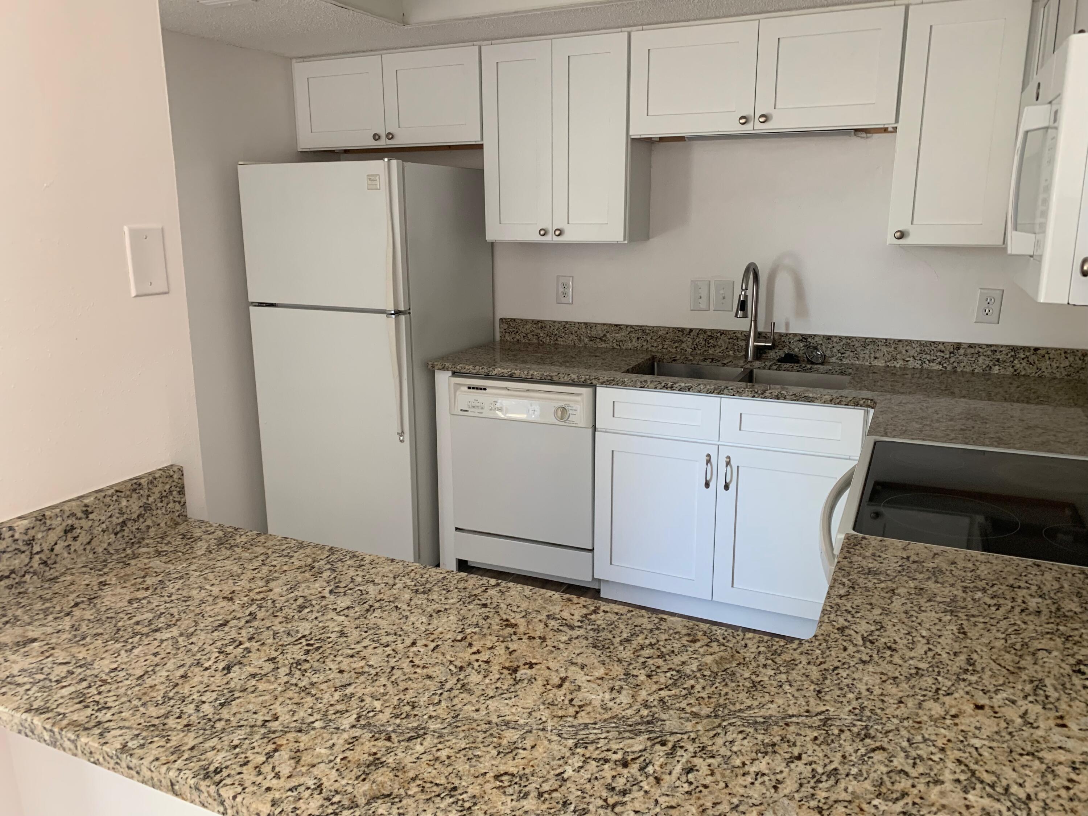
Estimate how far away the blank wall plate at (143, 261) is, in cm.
148.4
